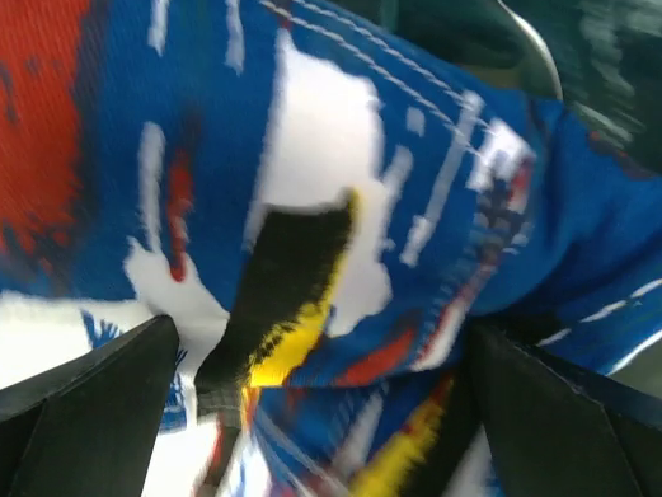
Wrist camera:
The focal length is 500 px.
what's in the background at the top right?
a blurry, dark greenish area

From fingertips to the cloth at (341,149), what's the distance?
6.1 centimetres

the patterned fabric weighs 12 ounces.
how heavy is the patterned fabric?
12 ounces

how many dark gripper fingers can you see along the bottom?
there are two.

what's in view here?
a crumpled, multicolored patterned piece of fabric and parts of a dark gripper.

